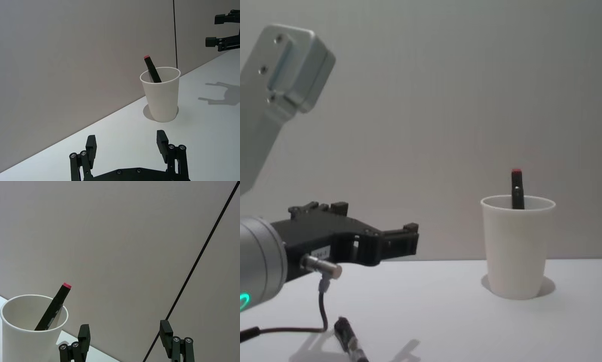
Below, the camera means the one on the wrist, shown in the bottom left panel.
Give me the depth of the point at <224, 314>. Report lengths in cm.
27 cm
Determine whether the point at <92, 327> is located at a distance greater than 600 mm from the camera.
No
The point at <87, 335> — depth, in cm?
15 cm
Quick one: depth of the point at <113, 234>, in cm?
30 cm
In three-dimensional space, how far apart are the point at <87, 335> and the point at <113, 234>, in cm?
19 cm
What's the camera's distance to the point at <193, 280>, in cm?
27 cm
